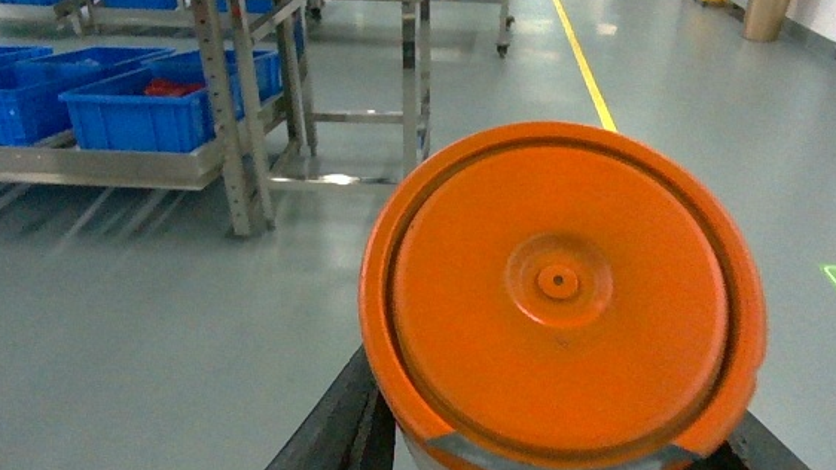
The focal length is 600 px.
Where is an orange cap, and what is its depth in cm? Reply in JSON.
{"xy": [563, 316], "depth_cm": 6.5}
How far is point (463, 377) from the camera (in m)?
0.062
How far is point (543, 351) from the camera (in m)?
0.063
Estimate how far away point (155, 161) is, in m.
1.620
